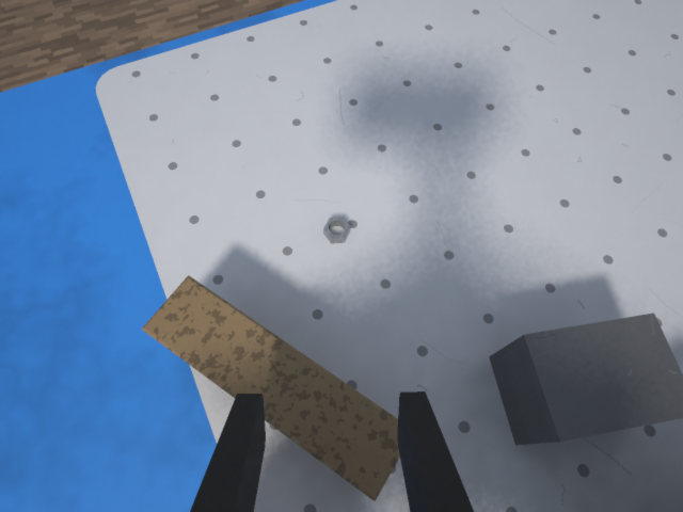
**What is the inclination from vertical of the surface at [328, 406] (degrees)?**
Around 90 degrees

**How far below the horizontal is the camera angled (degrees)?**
Around 66 degrees

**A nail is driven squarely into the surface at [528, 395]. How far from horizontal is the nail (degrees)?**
Around 0 degrees

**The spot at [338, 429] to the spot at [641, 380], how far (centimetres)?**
Around 9 centimeters

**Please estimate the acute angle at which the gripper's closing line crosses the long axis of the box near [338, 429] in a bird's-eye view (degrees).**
Around 34 degrees

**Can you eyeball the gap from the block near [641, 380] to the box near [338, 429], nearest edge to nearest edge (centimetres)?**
Around 4 centimeters

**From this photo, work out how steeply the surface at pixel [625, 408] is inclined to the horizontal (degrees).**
Around 0 degrees

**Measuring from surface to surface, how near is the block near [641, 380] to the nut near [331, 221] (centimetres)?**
Around 7 centimeters

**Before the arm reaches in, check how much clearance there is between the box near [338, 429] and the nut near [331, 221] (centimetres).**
Around 5 centimeters

